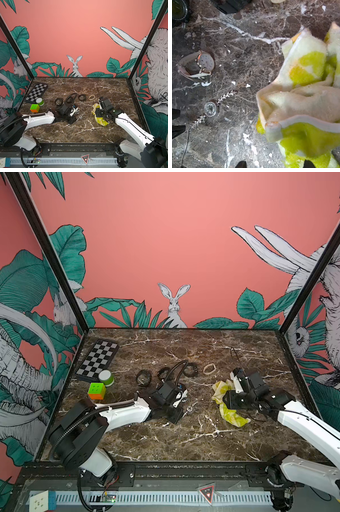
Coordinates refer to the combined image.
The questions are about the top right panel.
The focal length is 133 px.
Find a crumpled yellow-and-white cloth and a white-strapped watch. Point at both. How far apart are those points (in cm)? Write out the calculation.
Crumpled yellow-and-white cloth: pixel (322, 103), depth ≈ 12.9 cm
White-strapped watch: pixel (206, 62), depth ≈ 22.9 cm
Offset across the image ≈ 17.2 cm
Depth offset = 22.9 - 12.9 = 10.0 cm
Straight-line distance = √(offset across the image² + depth offset²) = √(17.2² + 10.0²) = 19.9 cm
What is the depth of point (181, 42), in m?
0.266
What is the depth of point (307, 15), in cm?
20.7
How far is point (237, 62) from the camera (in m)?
0.233
